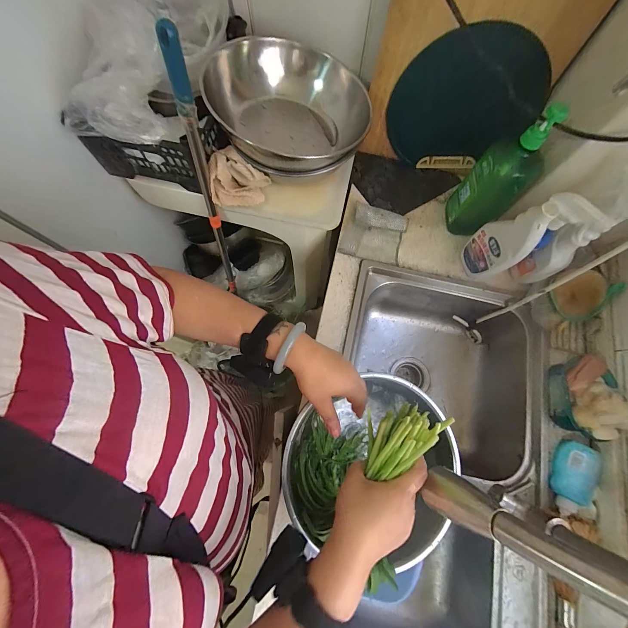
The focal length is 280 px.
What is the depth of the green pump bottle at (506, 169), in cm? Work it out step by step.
Endpoints: (568, 109), (447, 230)
True size ≈ 33.7 cm
Apparent size = √((568 − 447)² + (230 − 109)²) = 171 px
Depth = focal length × true size / apparent size = 280 × 33.7 / 171 = 55.2 cm
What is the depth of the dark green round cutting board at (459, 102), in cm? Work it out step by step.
Endpoints: (391, 92), (550, 92)
True size ≈ 34.2 cm
Apparent size = 550 − 391 = 159 px
Depth = focal length × true size / apparent size = 280 × 34.2 / 159 = 60.2 cm
